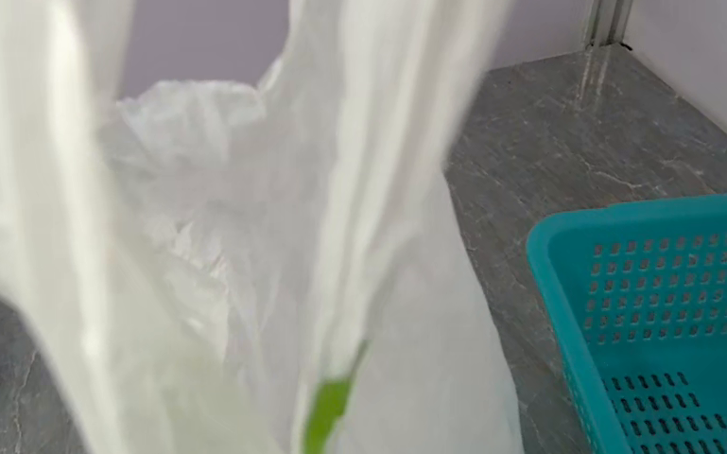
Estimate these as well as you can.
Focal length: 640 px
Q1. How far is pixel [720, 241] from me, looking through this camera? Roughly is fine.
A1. 433 millimetres

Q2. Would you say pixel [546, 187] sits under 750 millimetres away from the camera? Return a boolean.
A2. True

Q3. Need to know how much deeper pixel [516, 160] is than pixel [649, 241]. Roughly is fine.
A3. 198 millimetres

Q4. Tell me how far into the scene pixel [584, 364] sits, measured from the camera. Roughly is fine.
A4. 344 millimetres

